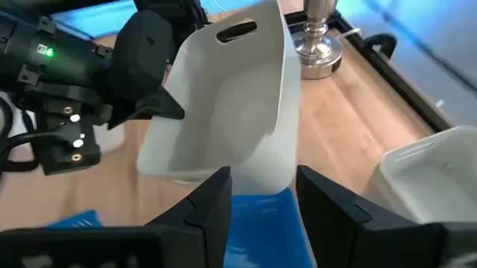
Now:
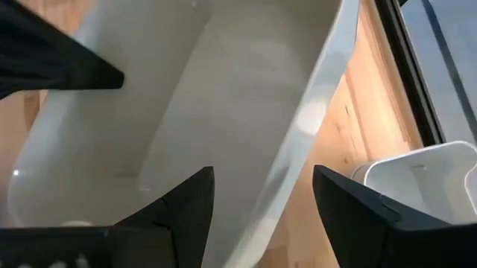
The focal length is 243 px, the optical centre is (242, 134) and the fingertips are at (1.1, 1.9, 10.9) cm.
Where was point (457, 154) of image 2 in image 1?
[466, 140]
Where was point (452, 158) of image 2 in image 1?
[465, 145]
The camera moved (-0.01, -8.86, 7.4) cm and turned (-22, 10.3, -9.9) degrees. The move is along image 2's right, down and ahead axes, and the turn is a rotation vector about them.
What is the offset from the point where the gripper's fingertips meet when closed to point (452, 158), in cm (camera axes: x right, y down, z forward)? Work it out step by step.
Match in image 1: (465, 145)
Lens distortion: small
Without the rotation = (465, 145) rotated by (22, -10.3, 9.9) degrees = (403, 86)
Parallax in y = 86 − 158 = -72 px
Pixels from centre = 86 − 134 = -48 px
Depth = (focal length × move down − pixels from centre × move ahead) ÷ parallax = (243 × (-8.86) − (-48) × 7.4) ÷ (-72) = (-2152.98 − (-355.2)) ÷ (-72) = -1797.78 ÷ (-72) = 25.0 cm
Right of the camera ≈ 22.0 cm
Down from the camera ≈ 2.4 cm
Offset = (right, down, depth) − fingertips = (22.0, 2.4, 25.0) − (1.1, 1.9, 10.9) = (20.9, 0.5, 14.1) cm
If I closed now, would that point be between the fingertips? no
